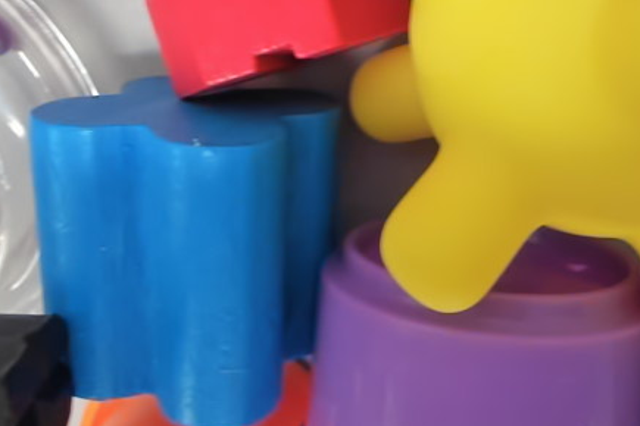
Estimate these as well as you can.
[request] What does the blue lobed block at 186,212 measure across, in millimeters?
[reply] 38
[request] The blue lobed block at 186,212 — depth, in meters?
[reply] 0.091
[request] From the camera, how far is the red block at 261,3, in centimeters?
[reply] 9.6
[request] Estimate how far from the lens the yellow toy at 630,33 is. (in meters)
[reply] 0.070
